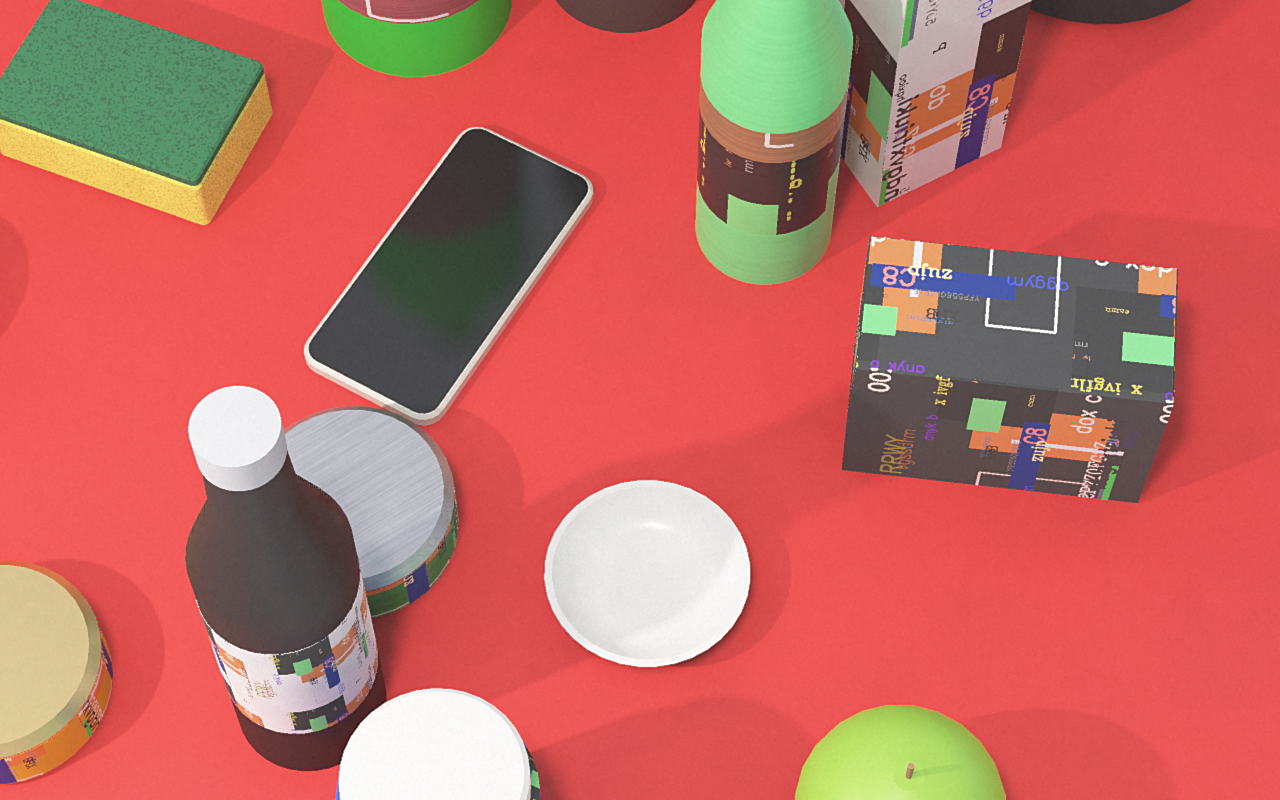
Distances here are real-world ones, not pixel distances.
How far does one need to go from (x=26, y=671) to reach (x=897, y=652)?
13.59 inches

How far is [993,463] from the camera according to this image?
43.12 inches

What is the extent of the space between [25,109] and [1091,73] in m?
0.478

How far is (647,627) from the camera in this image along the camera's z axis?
1079mm

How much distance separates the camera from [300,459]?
3.547 ft

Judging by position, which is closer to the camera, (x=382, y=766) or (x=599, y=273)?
(x=382, y=766)

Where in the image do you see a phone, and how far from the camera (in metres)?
[449, 275], 1.155 metres

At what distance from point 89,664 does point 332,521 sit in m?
0.161

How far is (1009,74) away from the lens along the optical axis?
1145 mm

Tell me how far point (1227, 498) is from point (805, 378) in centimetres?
18.3

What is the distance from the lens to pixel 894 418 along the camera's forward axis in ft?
3.520

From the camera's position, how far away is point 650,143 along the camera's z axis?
1.198m

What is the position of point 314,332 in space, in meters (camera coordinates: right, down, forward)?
(-0.139, -0.029, 1.142)

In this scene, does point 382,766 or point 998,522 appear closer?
point 382,766

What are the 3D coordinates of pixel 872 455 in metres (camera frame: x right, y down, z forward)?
(0.096, 0.023, 1.102)

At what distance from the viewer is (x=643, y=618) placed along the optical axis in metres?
1.081

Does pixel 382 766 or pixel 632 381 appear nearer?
pixel 382 766

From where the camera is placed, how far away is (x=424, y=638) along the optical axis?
108.1cm

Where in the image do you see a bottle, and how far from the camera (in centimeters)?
(279, 588), 92.1 centimeters
